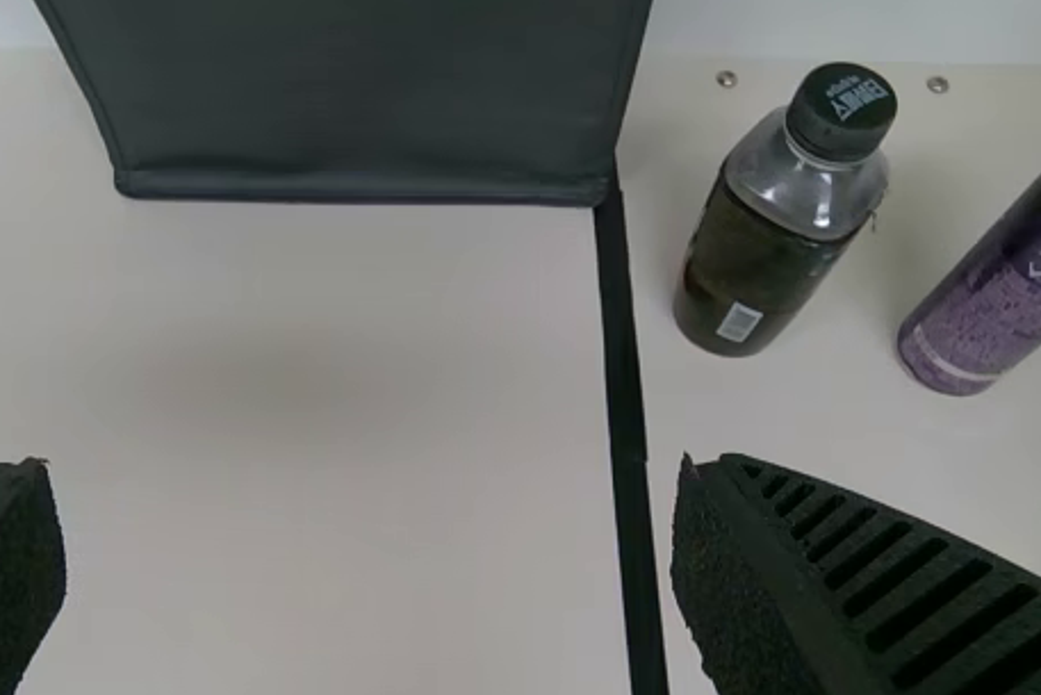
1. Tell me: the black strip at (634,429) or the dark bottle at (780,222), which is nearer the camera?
Of the black strip at (634,429) and the dark bottle at (780,222), the one in front from the camera's view is the dark bottle.
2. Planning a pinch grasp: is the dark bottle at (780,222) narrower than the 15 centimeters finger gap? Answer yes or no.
Yes
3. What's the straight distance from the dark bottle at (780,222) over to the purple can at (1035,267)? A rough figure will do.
Going straight from the dark bottle at (780,222) to the purple can at (1035,267) covers 12 centimeters.
